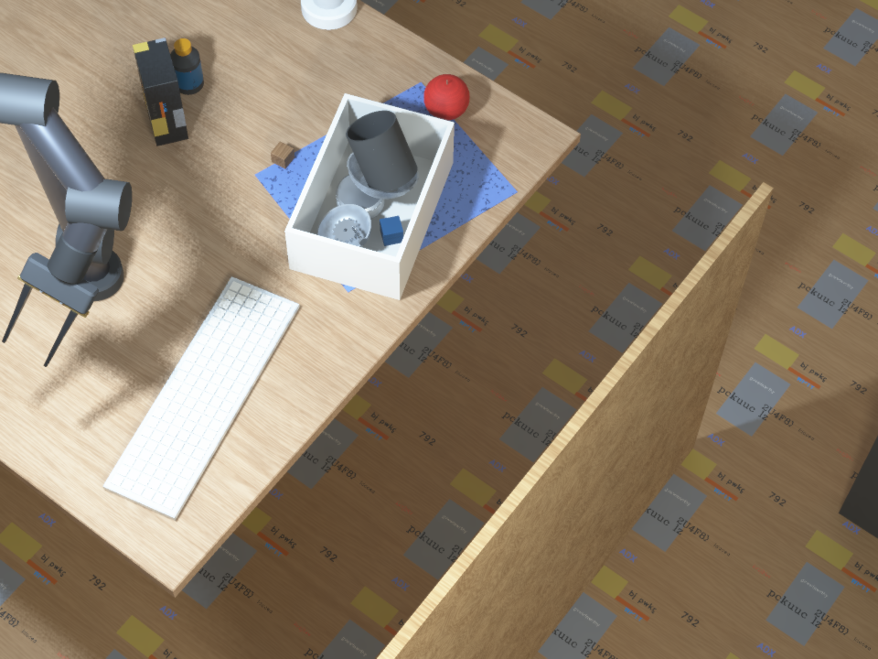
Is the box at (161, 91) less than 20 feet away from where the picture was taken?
Yes.
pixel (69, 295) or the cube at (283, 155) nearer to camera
Pixel (69, 295).
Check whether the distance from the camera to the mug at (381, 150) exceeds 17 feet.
No.
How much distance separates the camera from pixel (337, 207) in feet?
~10.0 feet.
